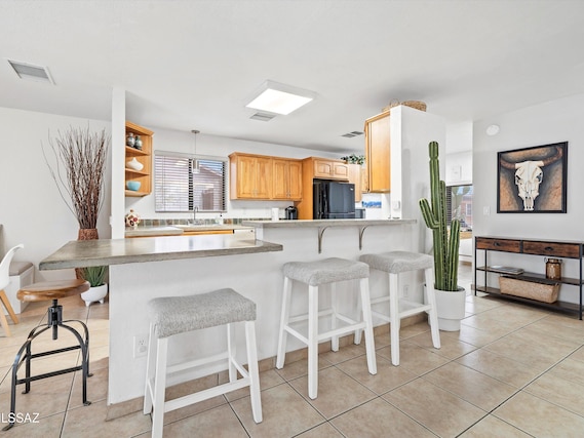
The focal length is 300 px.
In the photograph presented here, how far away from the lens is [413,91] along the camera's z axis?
3203 millimetres

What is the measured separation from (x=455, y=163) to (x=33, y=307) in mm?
7360

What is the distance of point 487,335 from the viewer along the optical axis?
2.70 metres

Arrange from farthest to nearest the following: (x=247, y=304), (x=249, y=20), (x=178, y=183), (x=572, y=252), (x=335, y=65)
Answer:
(x=178, y=183), (x=572, y=252), (x=335, y=65), (x=249, y=20), (x=247, y=304)

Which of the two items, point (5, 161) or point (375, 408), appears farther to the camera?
point (5, 161)

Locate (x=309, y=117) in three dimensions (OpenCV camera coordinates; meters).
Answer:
(0.23, -1.38, 4.05)

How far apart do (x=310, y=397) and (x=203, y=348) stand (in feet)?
2.28

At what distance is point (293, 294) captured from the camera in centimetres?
218

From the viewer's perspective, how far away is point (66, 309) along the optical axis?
10.7ft

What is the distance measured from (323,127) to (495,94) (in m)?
2.10

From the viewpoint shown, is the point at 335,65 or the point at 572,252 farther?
the point at 572,252

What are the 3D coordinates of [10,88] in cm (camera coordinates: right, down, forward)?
(-293, -136, 297)

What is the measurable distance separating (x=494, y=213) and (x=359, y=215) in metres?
2.50

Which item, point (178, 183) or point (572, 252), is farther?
point (178, 183)

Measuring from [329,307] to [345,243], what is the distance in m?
0.52

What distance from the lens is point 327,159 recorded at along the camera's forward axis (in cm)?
565

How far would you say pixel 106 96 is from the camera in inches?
125

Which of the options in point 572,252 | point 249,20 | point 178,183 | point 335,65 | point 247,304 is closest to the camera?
point 247,304

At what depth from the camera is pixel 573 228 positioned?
11.4ft

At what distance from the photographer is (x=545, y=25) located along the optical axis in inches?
82.9

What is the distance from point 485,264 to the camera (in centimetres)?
399

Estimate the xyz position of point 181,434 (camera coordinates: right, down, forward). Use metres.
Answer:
(-0.55, 1.06, 1.44)

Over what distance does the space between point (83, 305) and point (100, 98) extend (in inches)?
94.5
